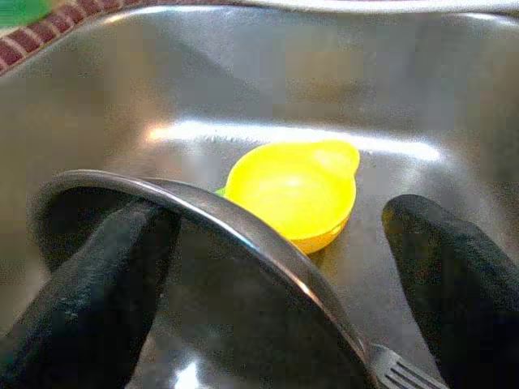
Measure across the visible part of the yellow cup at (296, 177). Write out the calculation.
Real span ≈ 9.9 cm
Edge pixels: (255, 148), (350, 214)
Span in pixels = √((350 - 255)² + (214 - 148)²) = 116 px
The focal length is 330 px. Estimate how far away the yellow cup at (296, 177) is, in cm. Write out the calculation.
Depth = focal length · real span / span in pixels = 330 · 9.9 / 116 = 28.2 cm
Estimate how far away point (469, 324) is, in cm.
6.4
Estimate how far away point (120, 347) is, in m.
0.06
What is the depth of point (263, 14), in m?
0.28
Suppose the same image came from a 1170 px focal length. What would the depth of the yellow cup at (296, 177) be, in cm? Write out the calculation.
Depth = focal length · real span / span in pixels = 1170 · 9.9 / 116 = 99.9 cm
